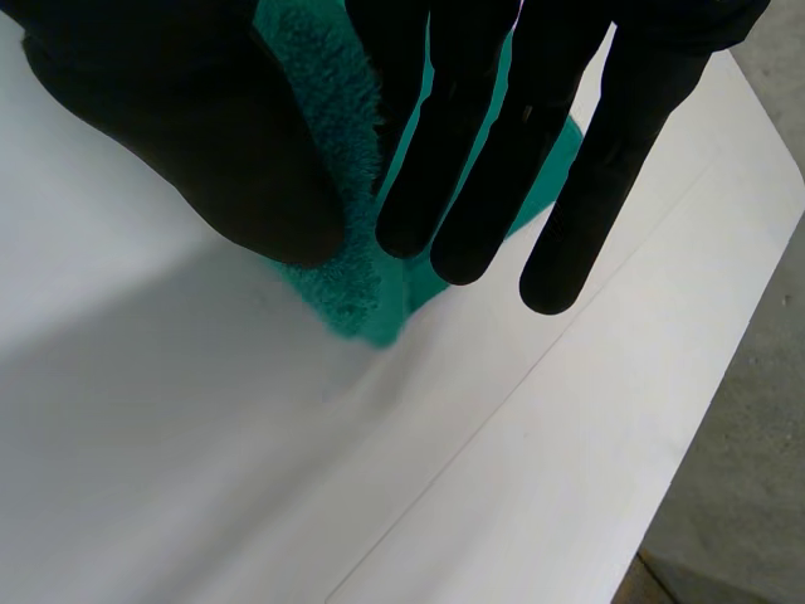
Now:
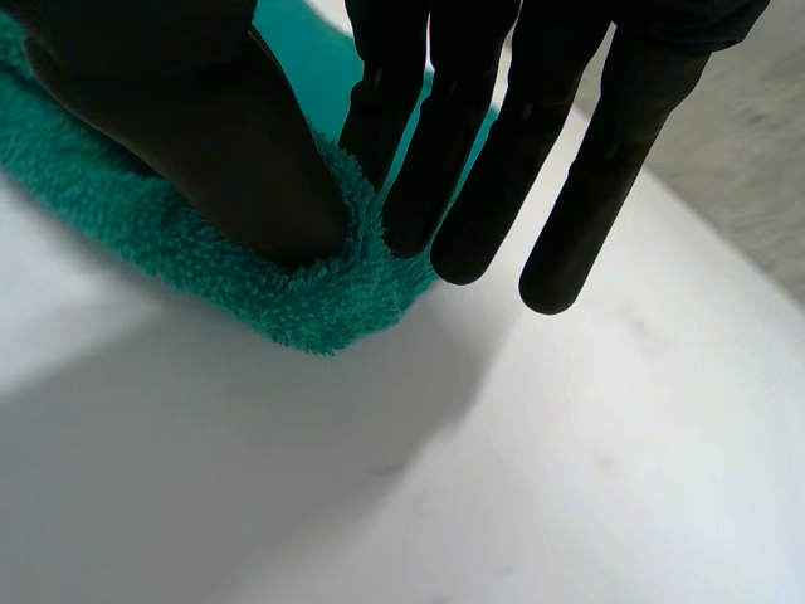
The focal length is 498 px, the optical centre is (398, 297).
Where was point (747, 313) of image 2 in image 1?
[705, 148]
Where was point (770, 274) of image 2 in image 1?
[778, 123]
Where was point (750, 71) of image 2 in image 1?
out of view
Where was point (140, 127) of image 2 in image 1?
on the gripper
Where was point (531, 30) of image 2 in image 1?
on the gripper
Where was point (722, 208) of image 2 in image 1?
[756, 46]
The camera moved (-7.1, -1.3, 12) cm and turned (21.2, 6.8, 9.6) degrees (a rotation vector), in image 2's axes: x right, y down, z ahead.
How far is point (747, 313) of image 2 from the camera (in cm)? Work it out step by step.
Same point in image 1: (705, 148)
Lens distortion: small
With the camera's turn undone = (705, 148) rotated by (-21.2, -6.8, -9.6) degrees = (604, 300)
Disparity in x = 604 - 747 = -143 px
Pixels from centre = 604 - 398 = 206 px
Depth = (focal length × move right - pixels from centre × move ahead) / disparity = (498 × (-7.1) - 206 × 12) / (-143) = (-3535.8 - 2472) / (-143) = -6007.8 / (-143) = 42.0 cm
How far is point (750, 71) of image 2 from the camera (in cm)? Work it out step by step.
Same point in image 1: out of view, so can't triangulate
Depth ≈ 50.6 cm
